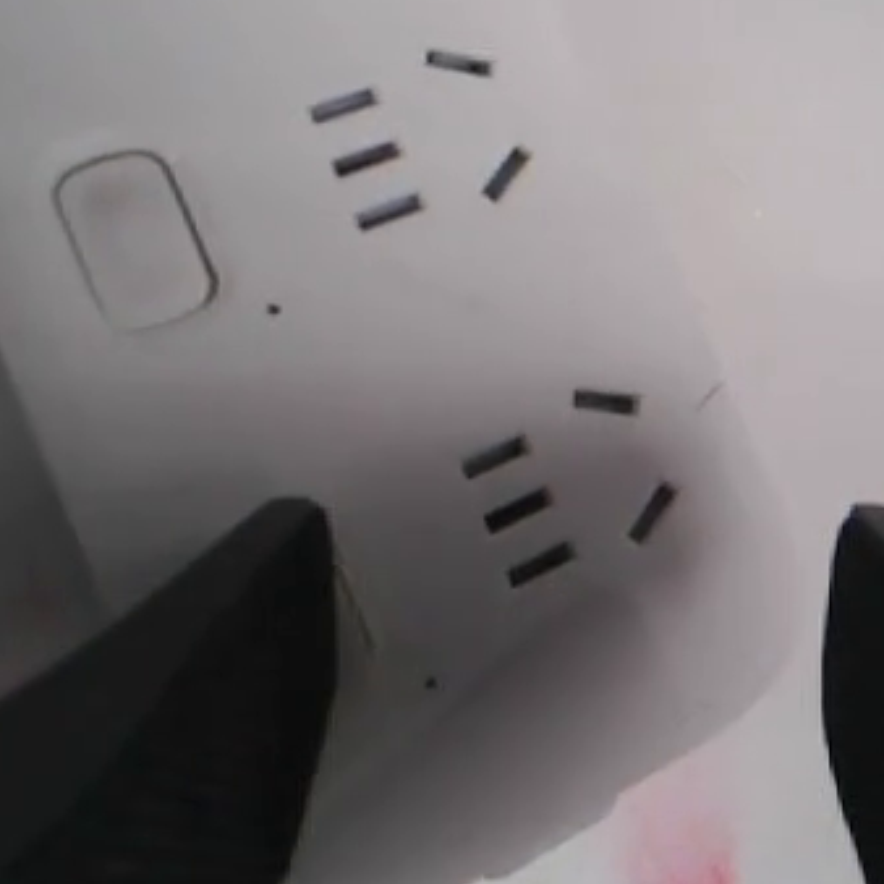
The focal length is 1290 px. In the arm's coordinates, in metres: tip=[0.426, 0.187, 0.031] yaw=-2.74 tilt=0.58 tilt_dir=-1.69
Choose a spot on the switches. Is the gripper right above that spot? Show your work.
Switches: pixel (137, 239)
Spot straight below the gripper: (519, 636)
Error right in the picture ≈ -0.041 m
Error up in the picture ≈ 0.040 m
Picture right, in the arm's axes = (cos(yaw), sin(yaw)) = (cos(-2.74), sin(-2.74)) = (-0.920, -0.391)
Picture up, in the arm's axes = (-sin(yaw), cos(yaw)) = (0.391, -0.920)
Move = error right × picture right + error up × picture up = -0.041 × (-0.920, -0.391) + 0.040 × (0.391, -0.920) = (0.053, -0.021) m
Goal = tip + move = (0.426, 0.187) + (0.053, -0.021) = (0.479, 0.166) m
Length of the move = √(0.053² + (-0.021)²) = 0.057 m
Lined up (within 0.02 m)? 0.057 ≥ 0.02, so no
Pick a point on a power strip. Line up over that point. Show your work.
Power strip: pixel (519, 385)
Spot straight below the gripper: (519, 636)
Error right in the picture ≈ 0.000 m
Error up in the picture ≈ 0.027 m
Picture right, in the arm's axes = (cos(yaw), sin(yaw)) = (cos(-2.74), sin(-2.74)) = (-0.920, -0.391)
Picture up, in the arm's axes = (-sin(yaw), cos(yaw)) = (0.391, -0.920)
Move = error right × picture right + error up × picture up = 0.000 × (-0.920, -0.391) + 0.027 × (0.391, -0.920) = (0.011, -0.025) m
Goal = tip + move = (0.426, 0.187) + (0.011, -0.025) = (0.437, 0.162) m
Length of the move = √(0.011² + (-0.025)²) = 0.027 m
Lined up to begin with (within 0.02 m)? 0.027 ≥ 0.02, so no
